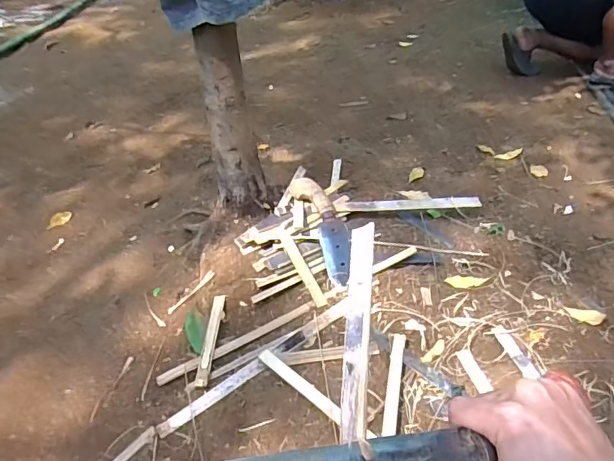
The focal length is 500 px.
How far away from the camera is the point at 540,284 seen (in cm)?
118.3

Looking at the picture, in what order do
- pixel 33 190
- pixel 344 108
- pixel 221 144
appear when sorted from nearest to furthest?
1. pixel 221 144
2. pixel 33 190
3. pixel 344 108

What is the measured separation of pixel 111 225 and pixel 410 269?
1023 millimetres

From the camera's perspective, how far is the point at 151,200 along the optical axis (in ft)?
5.788

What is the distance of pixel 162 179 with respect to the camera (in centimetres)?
189.1

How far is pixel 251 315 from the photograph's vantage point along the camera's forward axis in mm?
1160

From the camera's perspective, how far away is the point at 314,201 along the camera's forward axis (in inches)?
52.15

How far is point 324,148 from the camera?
1.888m

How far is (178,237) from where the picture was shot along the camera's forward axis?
1.445 metres

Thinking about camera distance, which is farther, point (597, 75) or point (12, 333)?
point (597, 75)

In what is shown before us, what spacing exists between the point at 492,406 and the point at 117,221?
156.9cm

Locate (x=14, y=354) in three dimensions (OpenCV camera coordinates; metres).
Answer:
(-0.716, 0.303, 1.250)

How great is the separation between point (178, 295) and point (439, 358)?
648 mm

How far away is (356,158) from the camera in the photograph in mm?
1769

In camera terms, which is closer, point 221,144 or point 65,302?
point 221,144

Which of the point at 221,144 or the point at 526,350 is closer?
the point at 526,350

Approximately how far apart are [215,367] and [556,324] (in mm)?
745

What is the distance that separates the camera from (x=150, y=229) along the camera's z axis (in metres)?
1.557

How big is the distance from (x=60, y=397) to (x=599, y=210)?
148.1 cm

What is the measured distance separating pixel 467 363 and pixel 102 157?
1.867 metres

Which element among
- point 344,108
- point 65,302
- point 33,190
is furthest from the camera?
point 344,108

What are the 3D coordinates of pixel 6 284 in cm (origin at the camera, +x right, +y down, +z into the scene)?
(-89.9, 16.0, 152.8)

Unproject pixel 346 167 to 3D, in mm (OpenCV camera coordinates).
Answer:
(136, -216, 1696)
